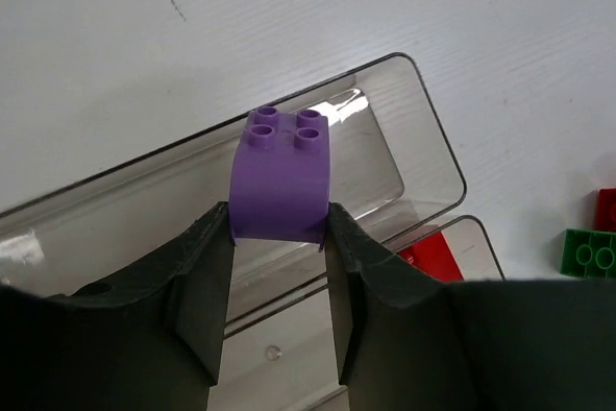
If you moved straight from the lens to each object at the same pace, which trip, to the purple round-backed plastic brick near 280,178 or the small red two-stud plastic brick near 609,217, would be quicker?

The purple round-backed plastic brick

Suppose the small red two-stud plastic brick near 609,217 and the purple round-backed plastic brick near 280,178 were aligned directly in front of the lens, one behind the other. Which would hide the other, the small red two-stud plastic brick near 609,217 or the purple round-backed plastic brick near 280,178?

The purple round-backed plastic brick

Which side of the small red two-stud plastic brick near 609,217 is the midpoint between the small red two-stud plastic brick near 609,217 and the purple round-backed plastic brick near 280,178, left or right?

Left

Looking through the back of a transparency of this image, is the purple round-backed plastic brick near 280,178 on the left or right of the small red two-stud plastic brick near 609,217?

Right

